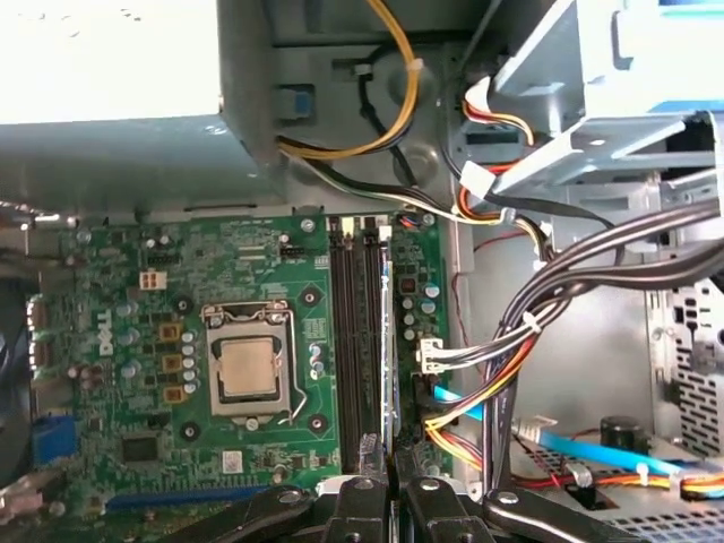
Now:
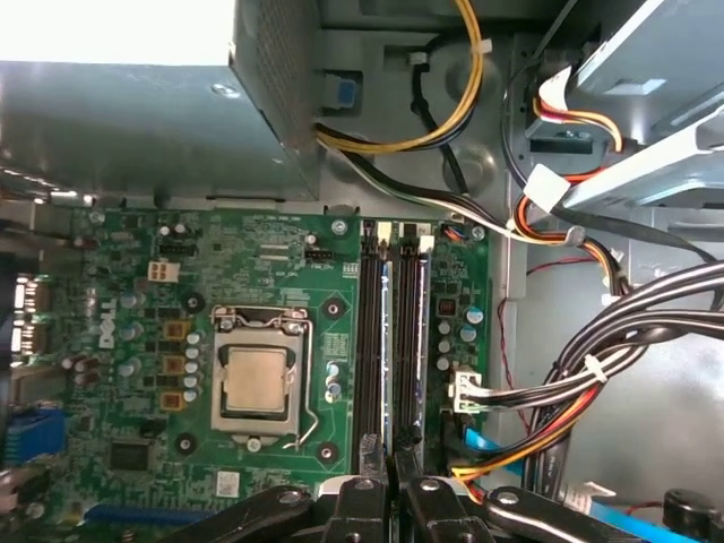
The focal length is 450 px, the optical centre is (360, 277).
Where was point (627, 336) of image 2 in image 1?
[555, 293]
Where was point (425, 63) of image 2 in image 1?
[369, 73]
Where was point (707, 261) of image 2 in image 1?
[608, 227]
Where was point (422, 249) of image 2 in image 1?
[382, 238]
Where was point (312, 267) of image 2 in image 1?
[287, 263]
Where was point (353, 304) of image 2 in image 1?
[327, 292]
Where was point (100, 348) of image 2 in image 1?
[100, 356]
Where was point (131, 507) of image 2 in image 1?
[147, 493]
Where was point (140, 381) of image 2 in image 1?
[142, 381]
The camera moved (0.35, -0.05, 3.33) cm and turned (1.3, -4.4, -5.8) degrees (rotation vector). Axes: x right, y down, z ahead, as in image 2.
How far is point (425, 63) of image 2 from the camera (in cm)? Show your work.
Same point in image 1: (369, 73)
Lens distortion: small
Without the rotation = (369, 73) rotated by (-1.3, 4.4, 5.8) degrees = (423, 88)
Parallax in y = 88 - 63 = 25 px
Pixels from centre = 88 - 277 = -189 px
Depth = (focal length · move down - pixels from centre · move ahead) / parallax = (450 · (-0.05) - (-189) · 3.33) / 25 = (-22.5 - (-629.37)) / 25 = 606.87 / 25 = 24.3 cm
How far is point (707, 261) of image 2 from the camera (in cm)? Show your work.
Same point in image 1: (608, 227)
Lens distortion: small
Without the rotation = (608, 227) rotated by (-1.3, 4.4, 5.8) degrees = (658, 263)
Parallax in x = 658 - 707 = -49 px
Pixels from centre = 658 - 360 = 298 px
Depth = (focal length · move right - pixels from centre · move ahead) / parallax = (450 · 0.35 - 298 · 3.33) / (-49) = (157.5 - 992.34) / (-49) = -834.84 / (-49) = 17.0 cm
